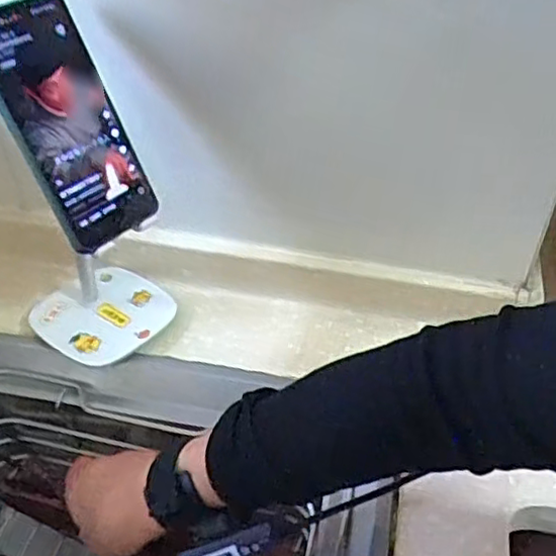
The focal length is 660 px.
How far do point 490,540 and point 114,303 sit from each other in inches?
14.03

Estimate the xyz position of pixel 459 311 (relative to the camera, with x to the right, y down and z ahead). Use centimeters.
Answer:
(15.4, 2.9, 55.8)

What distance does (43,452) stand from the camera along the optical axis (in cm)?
56.8

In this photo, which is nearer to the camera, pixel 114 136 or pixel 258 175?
pixel 114 136

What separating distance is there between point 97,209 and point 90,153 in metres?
0.04

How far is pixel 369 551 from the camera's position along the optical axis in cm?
43.0

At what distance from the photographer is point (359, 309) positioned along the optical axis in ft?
1.90

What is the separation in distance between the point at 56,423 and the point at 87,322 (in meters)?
0.09

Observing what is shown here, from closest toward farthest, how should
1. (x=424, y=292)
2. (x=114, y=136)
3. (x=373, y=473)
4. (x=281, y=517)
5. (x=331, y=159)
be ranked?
(x=373, y=473) → (x=281, y=517) → (x=114, y=136) → (x=424, y=292) → (x=331, y=159)

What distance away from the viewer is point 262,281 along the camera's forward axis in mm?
585

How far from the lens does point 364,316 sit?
0.58 meters

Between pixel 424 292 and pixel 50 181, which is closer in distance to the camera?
pixel 50 181

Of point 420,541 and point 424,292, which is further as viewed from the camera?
point 424,292

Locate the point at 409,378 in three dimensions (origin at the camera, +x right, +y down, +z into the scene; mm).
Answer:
(68, 52, 340)

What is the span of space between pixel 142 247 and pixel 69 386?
13.6 centimetres

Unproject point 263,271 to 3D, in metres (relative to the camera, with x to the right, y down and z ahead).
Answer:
(-0.013, -0.006, 0.579)

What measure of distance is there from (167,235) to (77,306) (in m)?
0.10

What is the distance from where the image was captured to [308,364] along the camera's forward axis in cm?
55.1

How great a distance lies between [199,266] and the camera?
595 millimetres

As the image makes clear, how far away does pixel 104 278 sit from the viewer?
614 millimetres

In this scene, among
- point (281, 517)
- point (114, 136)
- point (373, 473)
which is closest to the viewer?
point (373, 473)

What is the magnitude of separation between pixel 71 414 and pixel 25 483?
0.08 m

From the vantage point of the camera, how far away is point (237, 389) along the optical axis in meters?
0.53
